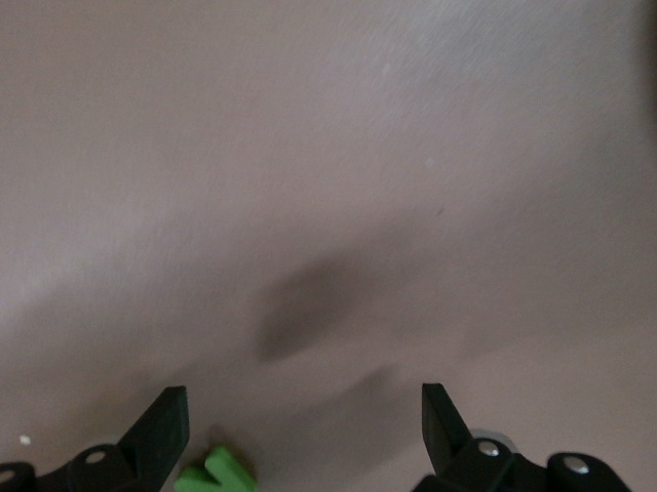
Checking: how far is point (243, 223) from my camera right now (millimeters)?
=> 176 millimetres
Checking: how far is point (21, 394) from my camera right now (millimeters)?
=> 196 millimetres
Checking: how far is point (351, 354) from my camera right now (millimeters)?
=> 186 millimetres
Checking: how far is point (67, 162) from my camera right now (millimeters)?
=> 173 millimetres
Checking: how far is point (59, 379) from my camera right now (millimeters)?
=> 194 millimetres
